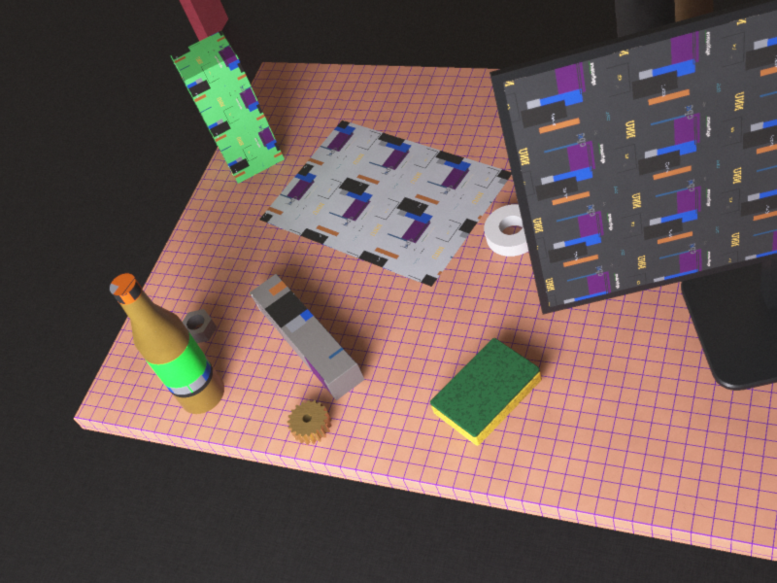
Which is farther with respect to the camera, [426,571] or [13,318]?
[13,318]

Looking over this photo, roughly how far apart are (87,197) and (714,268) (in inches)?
71.22

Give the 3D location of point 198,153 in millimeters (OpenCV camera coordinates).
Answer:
(-462, -337, 2536)

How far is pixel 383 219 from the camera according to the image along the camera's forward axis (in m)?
1.420

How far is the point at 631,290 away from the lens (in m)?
1.109

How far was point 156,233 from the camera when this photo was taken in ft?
7.880

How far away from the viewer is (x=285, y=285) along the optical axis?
134.2 cm

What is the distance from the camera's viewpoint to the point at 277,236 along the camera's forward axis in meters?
1.449

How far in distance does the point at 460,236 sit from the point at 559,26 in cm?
129.6

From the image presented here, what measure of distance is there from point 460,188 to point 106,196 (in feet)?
4.444

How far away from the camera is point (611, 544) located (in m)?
1.703

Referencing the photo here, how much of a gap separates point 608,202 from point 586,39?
155.4 centimetres

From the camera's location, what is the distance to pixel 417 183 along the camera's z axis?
1445 mm

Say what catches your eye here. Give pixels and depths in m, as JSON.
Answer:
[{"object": "box", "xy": [228, 106], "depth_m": 1.433}]

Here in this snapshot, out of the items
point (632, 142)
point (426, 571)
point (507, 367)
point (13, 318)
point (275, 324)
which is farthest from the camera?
point (13, 318)

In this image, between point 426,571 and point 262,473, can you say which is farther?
point 262,473

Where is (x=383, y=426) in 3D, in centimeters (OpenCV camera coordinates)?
(-0.6, 15.8, 122.3)

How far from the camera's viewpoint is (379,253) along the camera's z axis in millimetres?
1385
